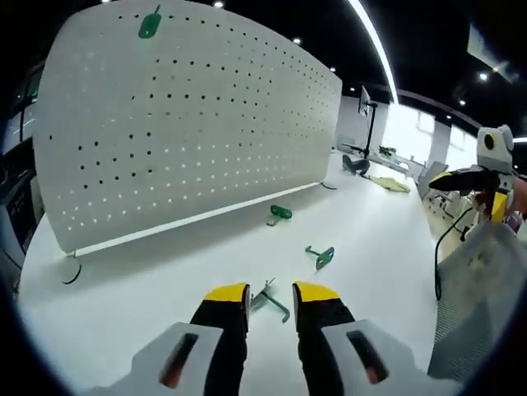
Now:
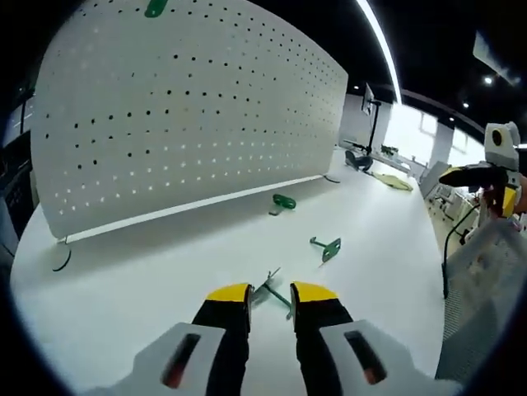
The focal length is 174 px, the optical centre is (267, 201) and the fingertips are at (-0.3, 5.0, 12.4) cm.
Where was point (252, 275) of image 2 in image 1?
[250, 280]
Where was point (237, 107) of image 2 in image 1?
[233, 124]
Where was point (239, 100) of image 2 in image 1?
[235, 117]
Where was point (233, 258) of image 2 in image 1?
[233, 268]
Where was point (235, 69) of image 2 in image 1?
[229, 87]
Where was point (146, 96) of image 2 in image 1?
[144, 117]
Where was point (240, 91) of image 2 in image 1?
[235, 108]
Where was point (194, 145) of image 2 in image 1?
[194, 164]
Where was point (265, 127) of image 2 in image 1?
[261, 141]
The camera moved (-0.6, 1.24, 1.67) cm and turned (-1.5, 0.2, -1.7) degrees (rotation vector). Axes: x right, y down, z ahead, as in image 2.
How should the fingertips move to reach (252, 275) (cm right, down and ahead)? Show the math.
Same point in image 1: (250, 280)
Lens distortion: small
Without the rotation = (250, 280) rotated by (1.5, -0.2, 1.7) degrees = (247, 274)
Shift in x = 247 - 252 = -5 px, too small to triangulate
Depth by eye ≈ 17.4 cm
Right of the camera ≈ -1.7 cm
Down from the camera ≈ 7.8 cm
Offset = (right, down, depth) - fingertips = (-1.7, 7.8, 17.4) - (-0.3, 5.0, 12.4) = (-1.4, 2.8, 5.0) cm
If I closed now, would that point be between the fingertips? no
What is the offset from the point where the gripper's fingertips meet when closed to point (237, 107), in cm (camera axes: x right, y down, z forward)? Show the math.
Same point in image 1: (233, 124)
Lens distortion: too large to triangulate
Depth by eye ≈ 24.3 cm
Right of the camera ≈ -4.8 cm
Down from the camera ≈ -14.8 cm
Offset = (right, down, depth) - fingertips = (-4.8, -14.8, 24.3) - (-0.3, 5.0, 12.4) = (-4.5, -19.8, 11.9) cm
If I closed now, would that point be between the fingertips? no
